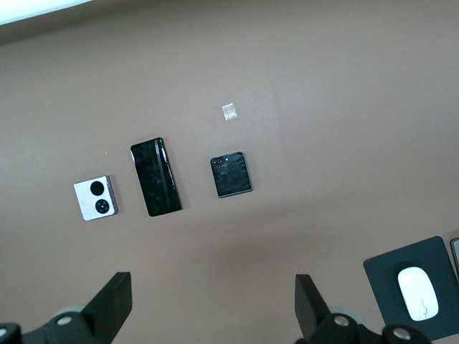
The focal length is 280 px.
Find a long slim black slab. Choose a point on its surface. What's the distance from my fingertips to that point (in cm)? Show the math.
Where the fingertips would meet: at (214, 280), depth ≈ 16.4 cm
Long slim black slab: at (155, 176), depth ≈ 58.1 cm
Forward = object depth - fingertip depth = 58.1 - 16.4 = 41.7 cm
Right of the fingertips ≈ -14.8 cm
Down from the fingertips ≈ -5.9 cm
Distance = √(forward² + right² + down²) = √(41.7² + (-14.8)² + (-5.9)²) = 44.6 cm
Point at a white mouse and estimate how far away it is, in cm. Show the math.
Pixel: (417, 293)
Edge pixels: (409, 267), (427, 319)
Apparent size = √((427 - 409)² + (319 - 267)²) = 55 px
True size ≈ 10.6 cm
Depth = focal length · true size / apparent size = 280 · 10.6 / 55 = 54.0 cm
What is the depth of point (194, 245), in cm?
59.4
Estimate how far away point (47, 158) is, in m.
0.607
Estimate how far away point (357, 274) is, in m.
0.567
